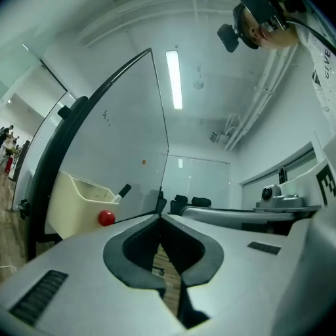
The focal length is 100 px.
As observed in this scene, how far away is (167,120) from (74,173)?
366.7 centimetres

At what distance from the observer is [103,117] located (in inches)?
9.39

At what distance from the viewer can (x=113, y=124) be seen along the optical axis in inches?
11.52

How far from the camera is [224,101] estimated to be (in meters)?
2.276

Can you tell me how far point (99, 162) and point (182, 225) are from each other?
0.963 ft

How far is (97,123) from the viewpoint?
0.736 ft

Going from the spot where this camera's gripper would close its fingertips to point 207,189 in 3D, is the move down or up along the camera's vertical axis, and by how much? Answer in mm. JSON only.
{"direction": "down", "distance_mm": 591}

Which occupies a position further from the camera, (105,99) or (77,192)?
(105,99)

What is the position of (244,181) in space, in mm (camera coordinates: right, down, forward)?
(2214, 410, 2534)

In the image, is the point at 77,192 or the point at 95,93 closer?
the point at 77,192

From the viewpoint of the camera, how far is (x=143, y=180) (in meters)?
0.678

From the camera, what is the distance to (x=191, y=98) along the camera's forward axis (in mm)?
2496

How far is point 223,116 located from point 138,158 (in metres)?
3.338

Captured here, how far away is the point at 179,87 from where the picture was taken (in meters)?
1.621

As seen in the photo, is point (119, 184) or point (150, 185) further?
point (150, 185)

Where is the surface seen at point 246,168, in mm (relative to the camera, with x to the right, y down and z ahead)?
(2248, 13, 2446)

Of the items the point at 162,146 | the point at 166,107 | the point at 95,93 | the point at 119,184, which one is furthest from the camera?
the point at 166,107

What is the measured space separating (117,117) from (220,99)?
3.070m

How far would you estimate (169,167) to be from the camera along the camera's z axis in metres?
3.114

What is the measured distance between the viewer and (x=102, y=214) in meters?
0.152

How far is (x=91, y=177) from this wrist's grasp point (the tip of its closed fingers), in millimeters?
254

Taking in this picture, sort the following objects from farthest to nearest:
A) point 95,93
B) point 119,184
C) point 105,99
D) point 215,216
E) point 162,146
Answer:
point 162,146 → point 119,184 → point 105,99 → point 95,93 → point 215,216

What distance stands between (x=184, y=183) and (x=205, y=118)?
2.245 m

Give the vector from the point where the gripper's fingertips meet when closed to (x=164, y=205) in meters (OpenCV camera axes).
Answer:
(-0.057, 0.781, 2.032)

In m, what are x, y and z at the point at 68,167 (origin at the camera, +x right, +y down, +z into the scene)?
(-0.225, 0.000, 0.163)

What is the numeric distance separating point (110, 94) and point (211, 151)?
337.2 centimetres

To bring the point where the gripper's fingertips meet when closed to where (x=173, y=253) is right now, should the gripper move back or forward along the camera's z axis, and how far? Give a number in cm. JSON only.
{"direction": "back", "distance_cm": 3.2}
